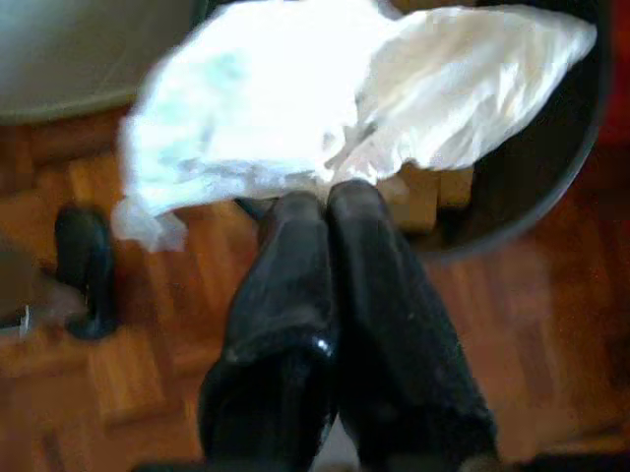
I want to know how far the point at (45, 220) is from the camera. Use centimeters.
60.5
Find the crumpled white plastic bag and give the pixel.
(295, 88)
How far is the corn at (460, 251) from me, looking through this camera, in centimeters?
not in view
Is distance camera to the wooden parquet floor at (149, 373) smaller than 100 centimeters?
yes
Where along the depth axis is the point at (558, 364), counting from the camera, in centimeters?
63.4
